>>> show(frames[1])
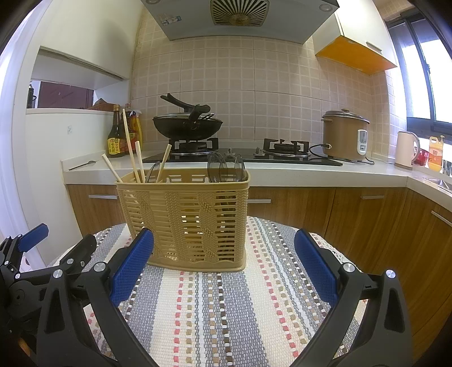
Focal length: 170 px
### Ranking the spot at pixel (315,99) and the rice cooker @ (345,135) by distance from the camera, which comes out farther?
The spot at pixel (315,99)

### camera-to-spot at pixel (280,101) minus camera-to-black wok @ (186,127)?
0.320 m

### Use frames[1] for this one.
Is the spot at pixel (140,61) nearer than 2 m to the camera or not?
Yes

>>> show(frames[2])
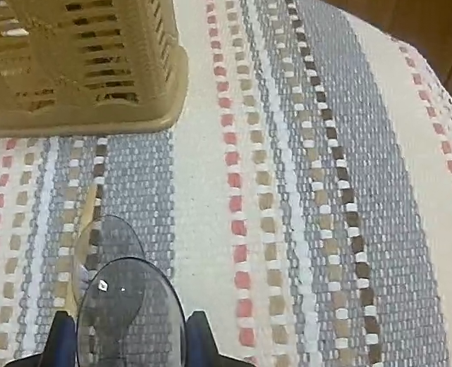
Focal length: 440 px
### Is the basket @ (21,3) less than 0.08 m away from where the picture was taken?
No

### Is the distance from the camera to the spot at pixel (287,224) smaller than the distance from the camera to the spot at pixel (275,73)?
Yes

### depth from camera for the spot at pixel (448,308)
0.181 m

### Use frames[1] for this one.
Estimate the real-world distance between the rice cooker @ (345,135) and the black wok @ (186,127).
0.719 m

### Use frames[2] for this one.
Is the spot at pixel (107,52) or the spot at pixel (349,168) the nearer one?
The spot at pixel (107,52)

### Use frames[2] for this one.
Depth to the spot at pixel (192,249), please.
0.198 m

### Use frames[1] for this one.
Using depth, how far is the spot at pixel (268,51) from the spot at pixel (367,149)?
0.997 m

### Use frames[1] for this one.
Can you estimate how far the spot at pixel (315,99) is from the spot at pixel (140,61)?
1.185 m

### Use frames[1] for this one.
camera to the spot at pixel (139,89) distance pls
0.915 m

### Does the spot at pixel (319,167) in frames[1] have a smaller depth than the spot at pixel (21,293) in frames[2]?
No

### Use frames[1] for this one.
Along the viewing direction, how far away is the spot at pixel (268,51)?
0.838 m

